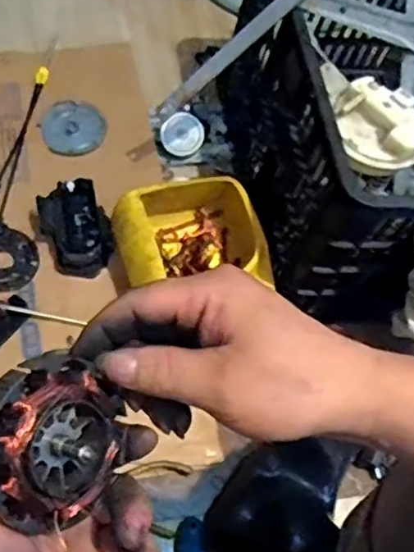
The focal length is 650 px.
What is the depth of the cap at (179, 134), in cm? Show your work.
Endpoints: (181, 110), (181, 158)
True size ≈ 7.3 cm
Size in the image = 158 - 110 = 48 px
Distance from the camera = focal length * true size / size in the image = 650 * 7.3 / 48 = 98.9 cm
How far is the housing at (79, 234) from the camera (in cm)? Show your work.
Endpoints: (58, 182), (99, 274)
True size ≈ 13.4 cm
Size in the image = sqrt((99 - 58)^2 + (274 - 182)^2) = 101 px
Distance from the camera = focal length * true size / size in the image = 650 * 13.4 / 101 = 86.2 cm
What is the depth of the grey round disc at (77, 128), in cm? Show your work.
Endpoints: (39, 127), (107, 127)
True size ≈ 10.2 cm
Size in the image = 107 - 39 = 68 px
Distance from the camera = focal length * true size / size in the image = 650 * 10.2 / 68 = 97.5 cm
